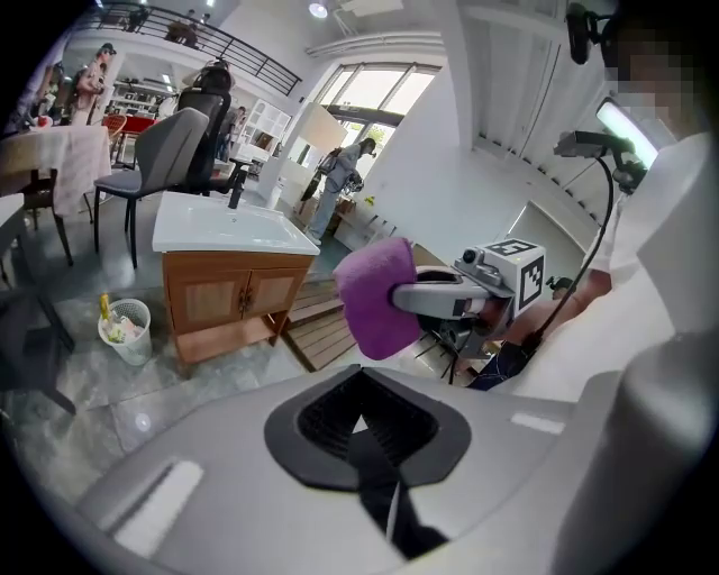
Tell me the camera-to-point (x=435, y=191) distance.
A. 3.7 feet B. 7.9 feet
B.

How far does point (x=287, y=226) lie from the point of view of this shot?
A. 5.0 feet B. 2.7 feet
B.

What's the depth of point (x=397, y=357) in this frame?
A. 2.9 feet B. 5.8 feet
B.

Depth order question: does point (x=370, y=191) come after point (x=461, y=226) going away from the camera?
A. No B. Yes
B.

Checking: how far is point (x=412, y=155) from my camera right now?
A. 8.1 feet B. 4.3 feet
A.

